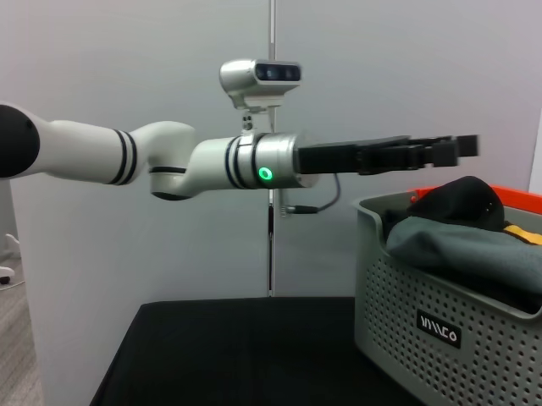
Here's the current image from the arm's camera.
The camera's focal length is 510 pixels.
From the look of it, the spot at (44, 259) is 761 mm from the camera.
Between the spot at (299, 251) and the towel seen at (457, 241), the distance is 334 mm.
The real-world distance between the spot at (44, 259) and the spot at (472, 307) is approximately 596 mm.
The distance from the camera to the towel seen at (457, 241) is 468 mm.
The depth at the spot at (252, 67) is 458 mm.
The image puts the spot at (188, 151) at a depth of 529 mm.
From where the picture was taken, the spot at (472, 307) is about 461 mm away.
